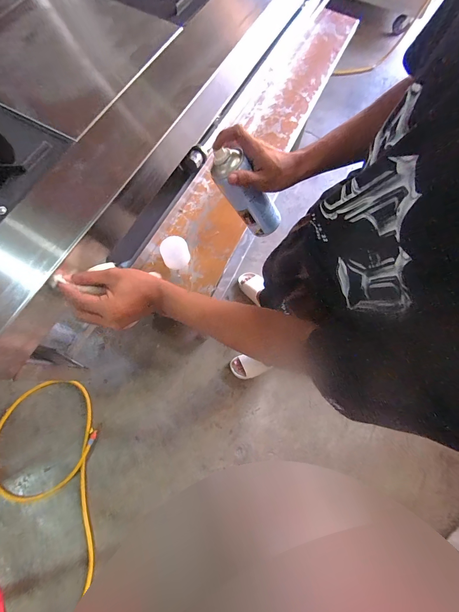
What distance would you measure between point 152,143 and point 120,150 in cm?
4.9

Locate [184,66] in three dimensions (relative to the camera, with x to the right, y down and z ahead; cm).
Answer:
(-7.7, -41.4, 48.0)

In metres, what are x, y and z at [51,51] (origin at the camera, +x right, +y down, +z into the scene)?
(-0.320, -0.457, 0.499)

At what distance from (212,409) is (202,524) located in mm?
423

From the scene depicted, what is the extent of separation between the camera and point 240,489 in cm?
122.0

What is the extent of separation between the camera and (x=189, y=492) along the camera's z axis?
45.70 inches

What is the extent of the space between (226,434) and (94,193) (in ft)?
3.730

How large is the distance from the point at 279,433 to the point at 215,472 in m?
0.330

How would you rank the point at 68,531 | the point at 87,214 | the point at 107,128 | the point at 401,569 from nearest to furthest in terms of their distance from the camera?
the point at 87,214 < the point at 107,128 < the point at 401,569 < the point at 68,531

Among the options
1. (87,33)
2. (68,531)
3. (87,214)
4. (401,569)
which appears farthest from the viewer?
(68,531)

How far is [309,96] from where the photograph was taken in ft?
2.860

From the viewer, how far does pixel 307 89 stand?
88.5 centimetres

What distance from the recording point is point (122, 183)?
1.333ft

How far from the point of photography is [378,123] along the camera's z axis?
0.413 metres

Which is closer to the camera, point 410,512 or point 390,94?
point 390,94

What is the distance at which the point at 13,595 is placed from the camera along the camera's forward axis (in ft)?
3.326

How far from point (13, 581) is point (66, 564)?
181 millimetres

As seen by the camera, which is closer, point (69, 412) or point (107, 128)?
point (107, 128)

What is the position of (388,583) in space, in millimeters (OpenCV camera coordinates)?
(548, 956, 955)

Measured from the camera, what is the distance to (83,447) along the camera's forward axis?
46.56 inches

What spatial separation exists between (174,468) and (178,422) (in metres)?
0.182

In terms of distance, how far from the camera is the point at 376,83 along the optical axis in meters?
2.046

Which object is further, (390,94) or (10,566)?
(10,566)
